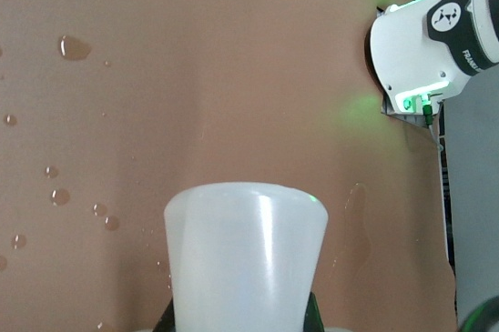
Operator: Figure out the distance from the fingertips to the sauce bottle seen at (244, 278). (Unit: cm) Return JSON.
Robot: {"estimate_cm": 4.8}
